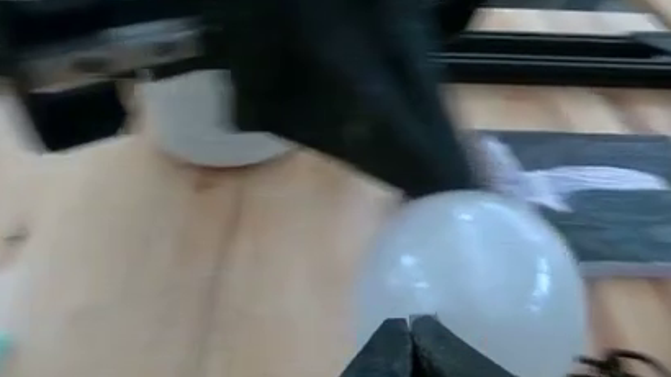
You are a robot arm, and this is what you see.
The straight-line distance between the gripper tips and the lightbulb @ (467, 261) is 2.9 centimeters.
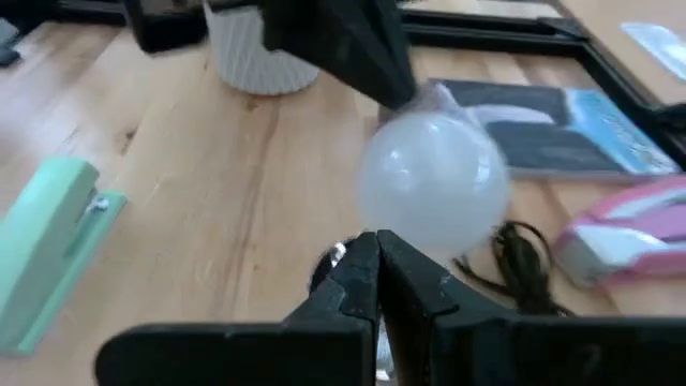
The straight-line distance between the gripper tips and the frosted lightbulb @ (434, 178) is 3.9 centimeters.
